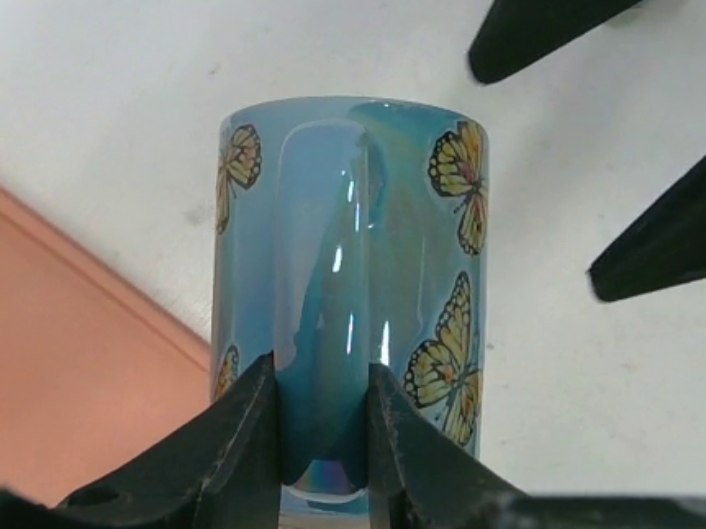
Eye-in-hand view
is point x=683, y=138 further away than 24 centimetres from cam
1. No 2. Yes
2.
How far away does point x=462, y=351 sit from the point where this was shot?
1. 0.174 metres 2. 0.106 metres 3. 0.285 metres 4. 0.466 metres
1.
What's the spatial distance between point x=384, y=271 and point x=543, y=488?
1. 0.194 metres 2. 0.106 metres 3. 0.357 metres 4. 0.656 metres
3.
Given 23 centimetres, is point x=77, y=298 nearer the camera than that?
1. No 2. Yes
1.
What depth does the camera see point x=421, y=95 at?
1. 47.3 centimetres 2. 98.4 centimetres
1.
